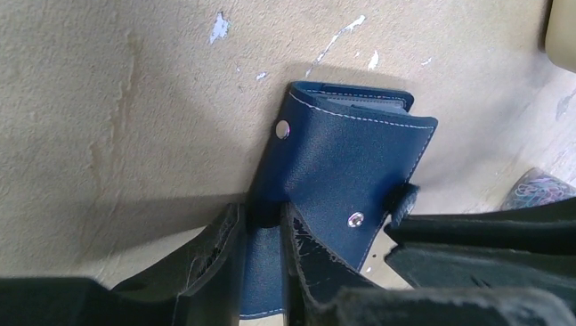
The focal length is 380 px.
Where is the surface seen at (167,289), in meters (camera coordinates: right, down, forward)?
(-0.022, 0.023, 0.069)

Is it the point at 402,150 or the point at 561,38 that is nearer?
the point at 402,150

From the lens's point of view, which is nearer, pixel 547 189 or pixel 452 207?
pixel 452 207

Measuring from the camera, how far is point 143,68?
10.0 cm

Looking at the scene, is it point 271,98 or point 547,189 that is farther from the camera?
point 547,189

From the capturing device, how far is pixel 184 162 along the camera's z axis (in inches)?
4.93

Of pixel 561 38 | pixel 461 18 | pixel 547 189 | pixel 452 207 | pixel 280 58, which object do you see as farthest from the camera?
pixel 547 189

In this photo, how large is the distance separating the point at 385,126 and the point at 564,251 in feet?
0.355

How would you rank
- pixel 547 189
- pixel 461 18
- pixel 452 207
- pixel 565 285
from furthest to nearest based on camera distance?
pixel 547 189
pixel 452 207
pixel 461 18
pixel 565 285

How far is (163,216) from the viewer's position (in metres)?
0.133

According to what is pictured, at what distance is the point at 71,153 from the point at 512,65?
0.782ft

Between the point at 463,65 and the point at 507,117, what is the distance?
99 millimetres

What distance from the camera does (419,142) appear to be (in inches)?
6.65

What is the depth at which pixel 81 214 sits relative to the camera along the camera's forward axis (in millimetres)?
113

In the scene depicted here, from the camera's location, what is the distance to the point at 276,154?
0.142 meters

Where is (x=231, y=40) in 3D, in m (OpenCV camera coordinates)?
(-0.017, -0.036, 0.111)

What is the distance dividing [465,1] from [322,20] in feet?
0.269

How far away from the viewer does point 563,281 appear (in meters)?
0.148

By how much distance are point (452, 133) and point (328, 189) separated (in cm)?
11.5

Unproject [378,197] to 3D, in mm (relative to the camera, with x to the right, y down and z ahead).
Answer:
(41, 16, 176)

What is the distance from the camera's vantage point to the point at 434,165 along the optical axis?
240 mm

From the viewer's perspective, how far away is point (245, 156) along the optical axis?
0.140 m

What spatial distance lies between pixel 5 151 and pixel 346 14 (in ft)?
0.358
